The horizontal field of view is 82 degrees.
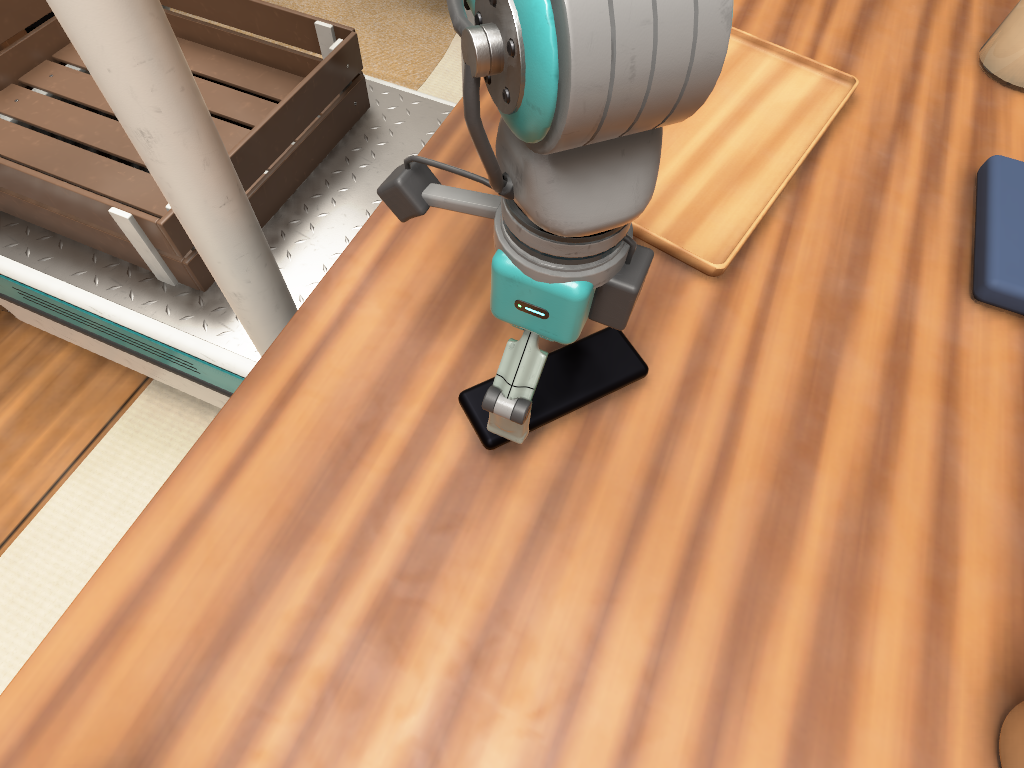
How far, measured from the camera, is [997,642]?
36.9 centimetres

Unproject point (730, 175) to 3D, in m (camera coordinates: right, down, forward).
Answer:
(0.208, -0.199, 0.565)

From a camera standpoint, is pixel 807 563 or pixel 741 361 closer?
pixel 807 563

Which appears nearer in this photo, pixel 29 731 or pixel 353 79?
pixel 29 731

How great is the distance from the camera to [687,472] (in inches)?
16.43

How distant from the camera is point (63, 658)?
34.4cm

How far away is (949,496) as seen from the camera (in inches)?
16.39

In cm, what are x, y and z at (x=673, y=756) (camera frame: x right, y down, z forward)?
(9.0, 20.8, 33.2)

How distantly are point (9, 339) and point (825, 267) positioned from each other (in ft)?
3.975

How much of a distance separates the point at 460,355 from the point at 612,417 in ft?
0.409

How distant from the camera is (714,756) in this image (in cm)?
33.3

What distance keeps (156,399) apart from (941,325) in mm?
1019

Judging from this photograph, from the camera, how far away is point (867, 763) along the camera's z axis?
0.334 m

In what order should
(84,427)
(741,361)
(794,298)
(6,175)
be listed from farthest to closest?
(84,427) > (6,175) > (794,298) > (741,361)

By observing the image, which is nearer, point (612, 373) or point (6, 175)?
point (612, 373)

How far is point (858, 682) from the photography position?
35.4 centimetres

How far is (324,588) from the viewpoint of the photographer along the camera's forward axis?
1.210 ft

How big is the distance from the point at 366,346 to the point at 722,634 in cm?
31.7

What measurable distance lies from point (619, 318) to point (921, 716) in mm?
295

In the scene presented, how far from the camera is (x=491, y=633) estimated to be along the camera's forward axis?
14.16 inches

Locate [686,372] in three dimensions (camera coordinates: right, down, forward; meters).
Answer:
(0.135, -0.009, 0.459)

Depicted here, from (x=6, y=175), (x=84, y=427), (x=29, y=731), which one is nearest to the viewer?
(x=29, y=731)

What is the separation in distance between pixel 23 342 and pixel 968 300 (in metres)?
1.299
